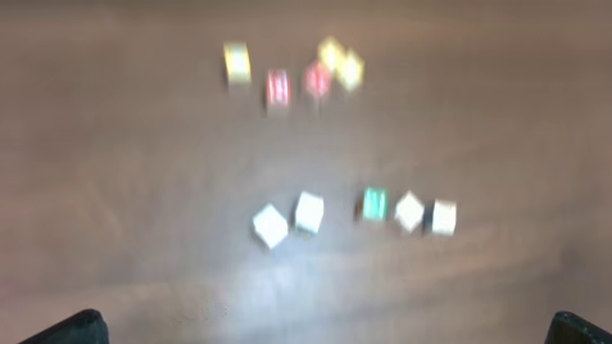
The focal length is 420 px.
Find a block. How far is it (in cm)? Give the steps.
Pixel: (271, 225)
Endpoints: (258, 214), (282, 238)
Size in the image = √((282 − 258)² + (238 − 214)²) = 34 px
True size ≈ 4.1 cm
Distance from the camera = focal length × true size ÷ size in the image = 420 × 4.1 ÷ 34 = 50.6 cm
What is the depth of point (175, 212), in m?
0.49
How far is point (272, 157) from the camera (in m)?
0.54
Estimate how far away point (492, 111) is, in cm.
64.0
